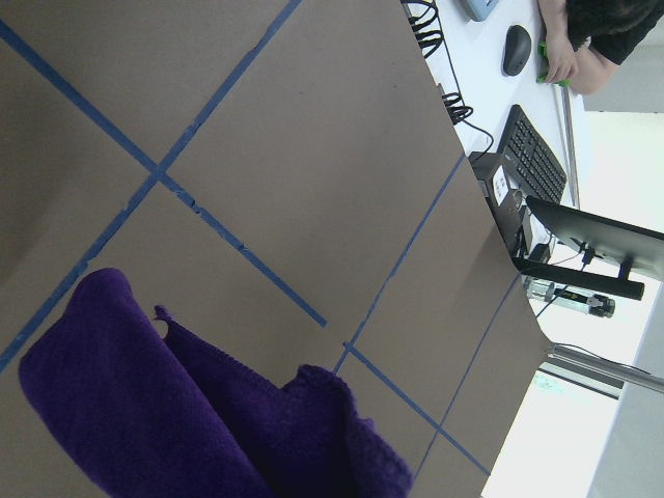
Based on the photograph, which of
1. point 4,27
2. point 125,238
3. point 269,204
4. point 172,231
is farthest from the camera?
point 269,204

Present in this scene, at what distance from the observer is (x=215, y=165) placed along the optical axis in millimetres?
501

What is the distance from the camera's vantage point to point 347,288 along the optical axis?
2.290 feet

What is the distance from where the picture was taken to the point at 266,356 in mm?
611

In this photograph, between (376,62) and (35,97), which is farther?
(376,62)

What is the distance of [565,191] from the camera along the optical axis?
1.51m

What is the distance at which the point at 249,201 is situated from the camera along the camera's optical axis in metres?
0.54

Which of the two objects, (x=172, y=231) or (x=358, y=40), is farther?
(x=358, y=40)

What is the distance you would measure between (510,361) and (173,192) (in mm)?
1016

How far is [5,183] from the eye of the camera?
14.66 inches

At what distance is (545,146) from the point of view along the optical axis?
1293mm

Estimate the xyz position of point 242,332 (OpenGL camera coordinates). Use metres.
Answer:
(-0.107, -0.096, -0.575)

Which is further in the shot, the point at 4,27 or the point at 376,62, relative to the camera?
the point at 376,62

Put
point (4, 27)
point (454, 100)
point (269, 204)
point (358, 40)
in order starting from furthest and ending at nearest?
1. point (454, 100)
2. point (358, 40)
3. point (269, 204)
4. point (4, 27)

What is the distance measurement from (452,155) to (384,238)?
0.21m

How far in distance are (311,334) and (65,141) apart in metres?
0.39

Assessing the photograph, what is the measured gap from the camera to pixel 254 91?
516mm

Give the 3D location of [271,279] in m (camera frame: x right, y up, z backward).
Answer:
(-0.075, -0.034, -0.590)

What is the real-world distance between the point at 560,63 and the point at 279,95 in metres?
0.94

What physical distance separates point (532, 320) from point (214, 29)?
110.4 centimetres

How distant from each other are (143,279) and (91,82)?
0.601 ft

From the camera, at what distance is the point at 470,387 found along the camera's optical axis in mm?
1073

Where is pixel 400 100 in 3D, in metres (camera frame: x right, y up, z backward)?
(0.098, 0.218, -0.693)
